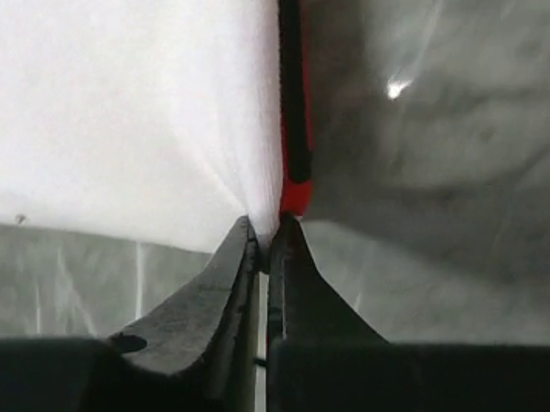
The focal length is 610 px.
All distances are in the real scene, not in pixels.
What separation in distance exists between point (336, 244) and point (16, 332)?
0.581ft

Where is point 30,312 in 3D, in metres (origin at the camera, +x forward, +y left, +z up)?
(0.260, 0.102, -0.044)

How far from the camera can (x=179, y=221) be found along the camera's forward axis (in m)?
0.178

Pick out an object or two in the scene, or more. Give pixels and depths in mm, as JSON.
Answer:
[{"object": "white t-shirt", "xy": [48, 6], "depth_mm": 167}]

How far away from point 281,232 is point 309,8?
0.051 metres

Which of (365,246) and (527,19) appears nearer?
(527,19)

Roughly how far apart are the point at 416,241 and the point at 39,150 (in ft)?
0.397

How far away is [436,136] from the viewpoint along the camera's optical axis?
133 mm

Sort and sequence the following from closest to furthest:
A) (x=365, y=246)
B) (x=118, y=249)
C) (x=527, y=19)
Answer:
(x=527, y=19) < (x=365, y=246) < (x=118, y=249)

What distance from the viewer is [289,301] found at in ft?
0.307

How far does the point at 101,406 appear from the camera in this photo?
3.6 centimetres

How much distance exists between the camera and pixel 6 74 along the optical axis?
18.7 centimetres

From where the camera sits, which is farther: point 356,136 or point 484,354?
point 356,136

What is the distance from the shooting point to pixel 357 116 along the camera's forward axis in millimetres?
140

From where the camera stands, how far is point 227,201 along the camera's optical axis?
164 millimetres

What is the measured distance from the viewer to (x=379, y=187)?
0.480 ft

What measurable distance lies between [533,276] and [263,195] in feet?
0.210

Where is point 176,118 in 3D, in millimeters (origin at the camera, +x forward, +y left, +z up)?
(161, 26, 24)
